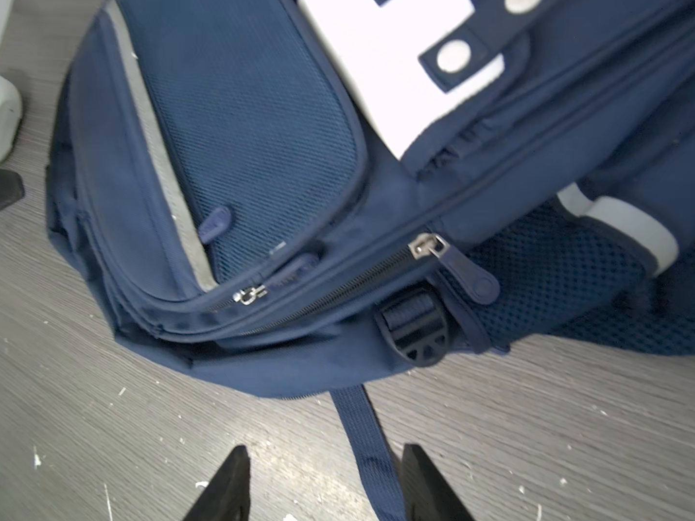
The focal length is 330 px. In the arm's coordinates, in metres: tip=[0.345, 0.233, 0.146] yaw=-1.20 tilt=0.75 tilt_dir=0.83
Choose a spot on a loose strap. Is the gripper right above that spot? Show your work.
Loose strap: at (367, 450)
Going straight down, the gripper lands at: (403, 393)
Offset right in the picture: about -0.025 m
Offset up in the picture: about -0.034 m
Picture right, in the arm's axes = (cos(yaw), sin(yaw)) = (cos(-1.20), sin(-1.20)) = (0.362, -0.932)
Picture up, in the arm's axes = (-sin(yaw), cos(yaw)) = (0.932, 0.362)
Move = offset right * picture right + offset up * picture up = -0.025 * (0.362, -0.932) + (-0.034) * (0.932, 0.362) = (-0.041, 0.011) m
Target = tip + move = (0.345, 0.233) + (-0.041, 0.011) = (0.304, 0.244) m
Length of the move = sqrt((-0.041)^2 + 0.011^2) = 0.042 m
Lined up (within 0.02 m)? 0.042 >= 0.02, so no
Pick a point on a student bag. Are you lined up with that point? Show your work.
Student bag: at (245, 132)
Going straight down, the gripper lands at: (403, 393)
Offset right in the picture: about -0.064 m
Offset up in the picture: about 0.138 m
Picture right, in the arm's axes = (cos(yaw), sin(yaw)) = (cos(-1.20), sin(-1.20)) = (0.362, -0.932)
Picture up, in the arm's axes = (-sin(yaw), cos(yaw)) = (0.932, 0.362)
Move = offset right * picture right + offset up * picture up = -0.064 * (0.362, -0.932) + 0.138 * (0.932, 0.362) = (0.105, 0.110) m
Target = tip + move = (0.345, 0.233) + (0.105, 0.110) = (0.450, 0.343) m
Length of the move = sqrt(0.105^2 + 0.110^2) = 0.152 m
Lined up (within 0.02 m)? 0.152 >= 0.02, so no
